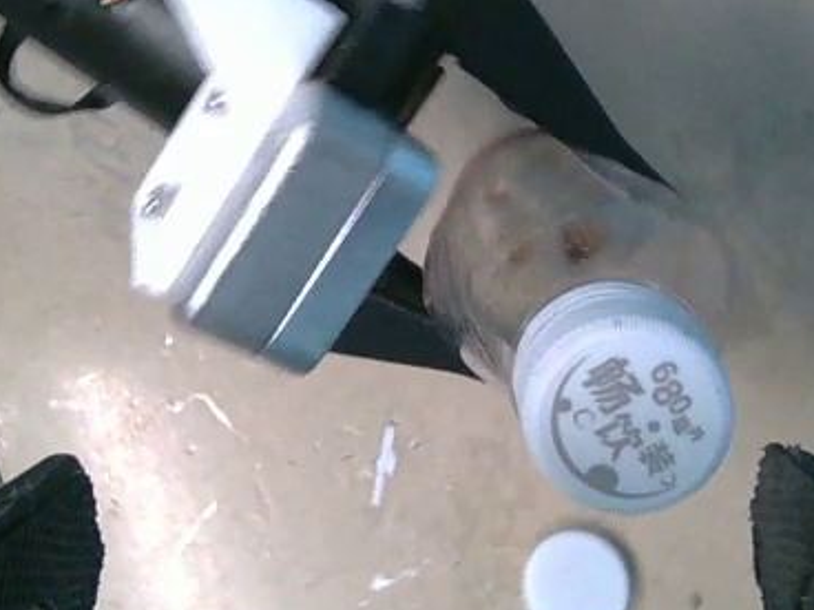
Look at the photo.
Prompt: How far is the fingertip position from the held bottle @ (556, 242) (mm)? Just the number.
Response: 85

